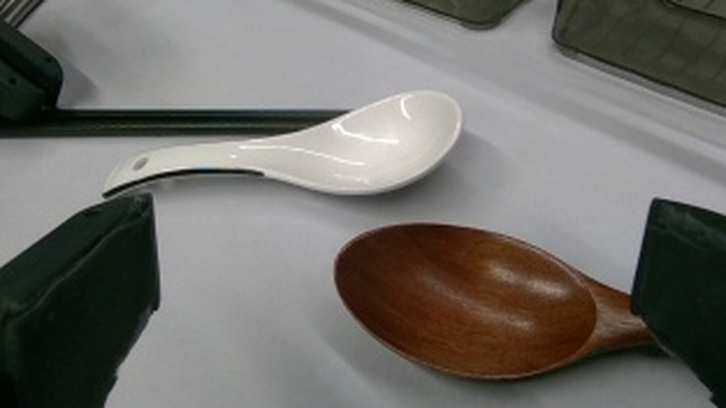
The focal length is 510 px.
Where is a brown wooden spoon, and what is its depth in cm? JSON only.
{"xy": [467, 297], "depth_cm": 12.9}
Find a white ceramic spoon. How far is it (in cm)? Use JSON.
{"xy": [316, 142], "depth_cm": 17.6}
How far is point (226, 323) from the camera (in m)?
0.146
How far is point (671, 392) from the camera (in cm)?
11.5
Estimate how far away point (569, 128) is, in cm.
17.6
